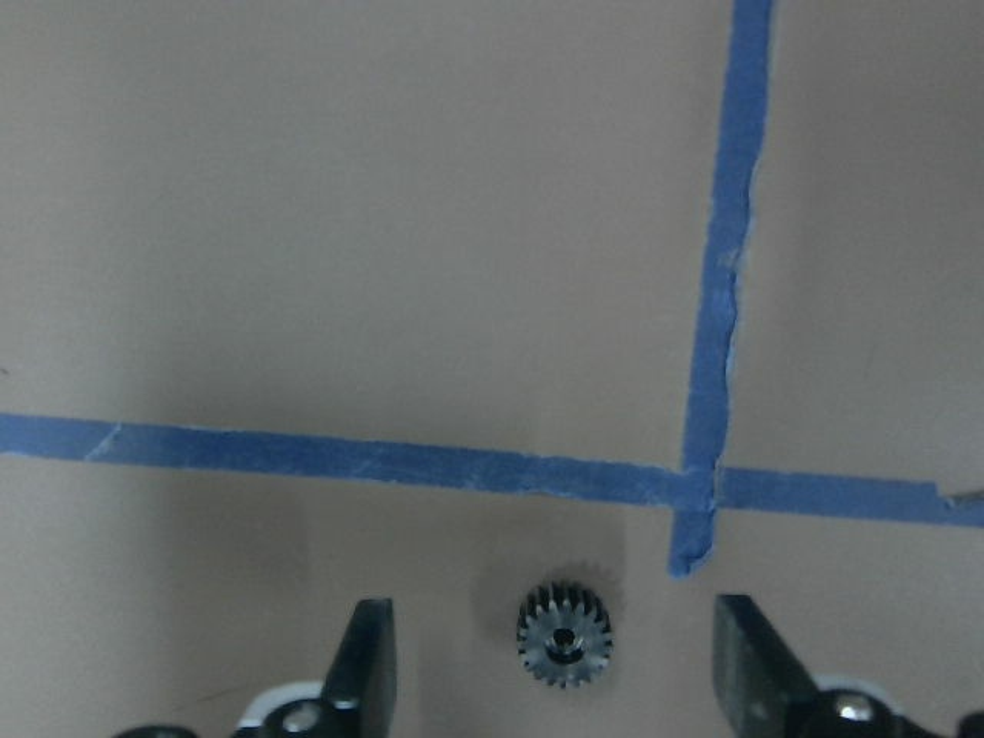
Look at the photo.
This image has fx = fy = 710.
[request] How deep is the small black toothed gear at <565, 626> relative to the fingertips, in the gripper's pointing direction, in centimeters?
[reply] 0.5 cm.
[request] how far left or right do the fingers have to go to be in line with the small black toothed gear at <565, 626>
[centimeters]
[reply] Around 0.4 cm to the right.
